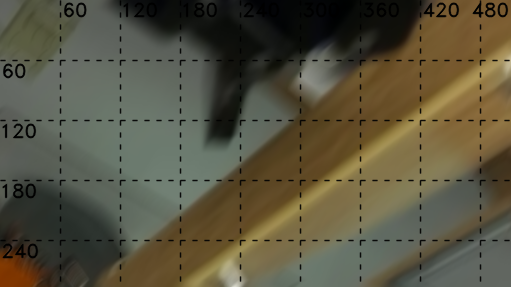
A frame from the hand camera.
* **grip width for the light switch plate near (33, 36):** 0.07 meters
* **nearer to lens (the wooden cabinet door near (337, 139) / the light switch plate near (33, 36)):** The wooden cabinet door
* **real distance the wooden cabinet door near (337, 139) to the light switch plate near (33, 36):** 0.73 meters
